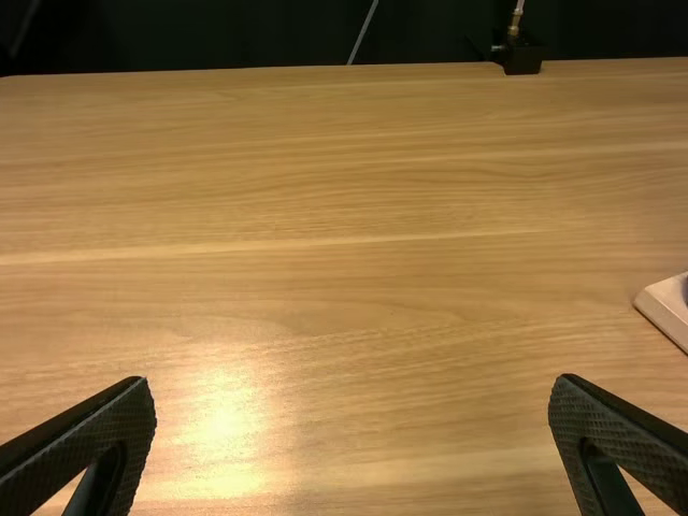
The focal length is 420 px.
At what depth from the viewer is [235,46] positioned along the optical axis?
22.91 inches

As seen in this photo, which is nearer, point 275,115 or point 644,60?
point 275,115

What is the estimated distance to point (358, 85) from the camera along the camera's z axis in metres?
0.516

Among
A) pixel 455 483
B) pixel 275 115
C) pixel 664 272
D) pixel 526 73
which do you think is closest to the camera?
pixel 455 483

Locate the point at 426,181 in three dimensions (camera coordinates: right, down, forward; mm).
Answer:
(69, -65, 367)

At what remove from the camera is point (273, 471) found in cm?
19.5

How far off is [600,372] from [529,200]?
0.527 feet

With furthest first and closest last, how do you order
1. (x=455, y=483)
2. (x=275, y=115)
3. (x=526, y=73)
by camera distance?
(x=526, y=73) > (x=275, y=115) > (x=455, y=483)

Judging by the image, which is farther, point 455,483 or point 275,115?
point 275,115

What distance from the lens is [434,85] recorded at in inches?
20.34

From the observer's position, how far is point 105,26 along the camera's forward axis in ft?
1.801

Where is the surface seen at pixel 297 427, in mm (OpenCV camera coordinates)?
(-25, 86, 210)

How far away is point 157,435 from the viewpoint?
207 mm

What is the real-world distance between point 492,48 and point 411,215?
1.217 ft

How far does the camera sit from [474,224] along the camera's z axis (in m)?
0.326

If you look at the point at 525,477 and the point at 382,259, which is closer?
the point at 525,477

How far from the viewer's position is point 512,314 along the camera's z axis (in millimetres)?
262

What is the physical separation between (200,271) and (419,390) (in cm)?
16.5

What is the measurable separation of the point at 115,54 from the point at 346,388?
0.581 meters

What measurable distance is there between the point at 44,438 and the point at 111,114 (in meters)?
0.488

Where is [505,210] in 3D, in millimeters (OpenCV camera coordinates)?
(127, -37, 338)

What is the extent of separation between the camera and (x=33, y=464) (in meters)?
0.058

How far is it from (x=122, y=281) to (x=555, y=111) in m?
0.464
